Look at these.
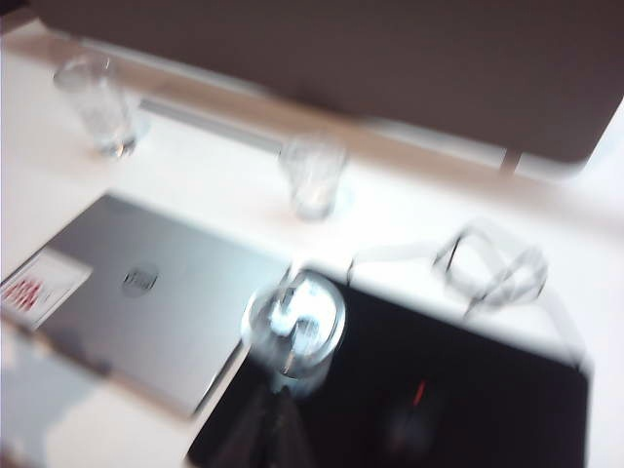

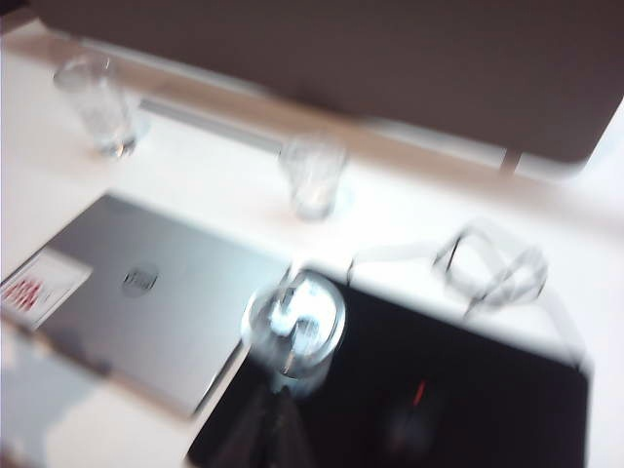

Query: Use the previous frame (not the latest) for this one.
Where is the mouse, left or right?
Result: right
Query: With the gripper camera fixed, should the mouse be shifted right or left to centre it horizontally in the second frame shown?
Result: left
